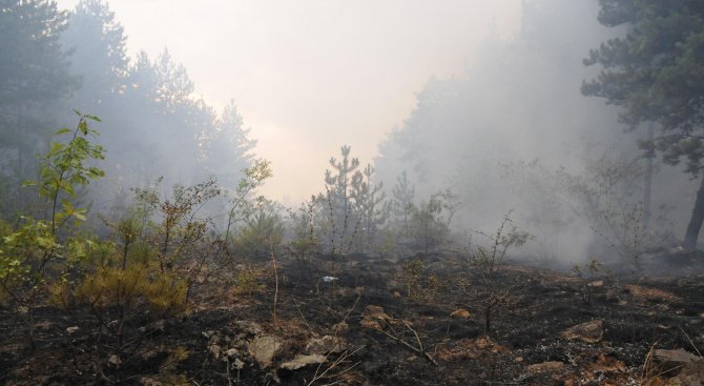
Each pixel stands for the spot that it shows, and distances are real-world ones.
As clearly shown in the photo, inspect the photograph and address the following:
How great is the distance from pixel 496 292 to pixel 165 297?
5116 mm

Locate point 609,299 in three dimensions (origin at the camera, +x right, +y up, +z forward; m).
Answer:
(4.01, -1.65, 5.95)

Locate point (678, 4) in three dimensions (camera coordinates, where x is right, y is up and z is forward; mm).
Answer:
(11619, 6698, 13633)

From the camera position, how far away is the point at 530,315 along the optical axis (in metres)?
5.43

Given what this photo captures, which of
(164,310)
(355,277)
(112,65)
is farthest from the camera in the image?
(112,65)

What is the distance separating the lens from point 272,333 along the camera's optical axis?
13.5 ft

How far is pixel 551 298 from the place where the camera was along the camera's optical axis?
6285 millimetres

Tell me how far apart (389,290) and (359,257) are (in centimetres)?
422

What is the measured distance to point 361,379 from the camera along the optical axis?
3.42 metres

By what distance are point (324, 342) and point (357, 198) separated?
46.3 feet

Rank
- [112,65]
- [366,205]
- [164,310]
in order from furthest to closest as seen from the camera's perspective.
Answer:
[112,65] → [366,205] → [164,310]

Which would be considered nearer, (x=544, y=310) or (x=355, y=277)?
(x=544, y=310)

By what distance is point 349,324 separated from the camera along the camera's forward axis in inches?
191

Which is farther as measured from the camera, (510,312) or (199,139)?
(199,139)

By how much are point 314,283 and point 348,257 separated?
167 inches

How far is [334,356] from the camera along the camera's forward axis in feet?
12.4

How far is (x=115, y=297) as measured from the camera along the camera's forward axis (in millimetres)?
3512

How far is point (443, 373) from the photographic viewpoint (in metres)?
3.67

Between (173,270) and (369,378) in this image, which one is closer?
(369,378)

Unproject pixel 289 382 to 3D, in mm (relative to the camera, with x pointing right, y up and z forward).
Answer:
(-539, -1630, 3299)

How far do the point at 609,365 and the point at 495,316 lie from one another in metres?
2.00

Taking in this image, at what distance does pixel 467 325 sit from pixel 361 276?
3.05 m

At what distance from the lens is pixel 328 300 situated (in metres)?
5.77
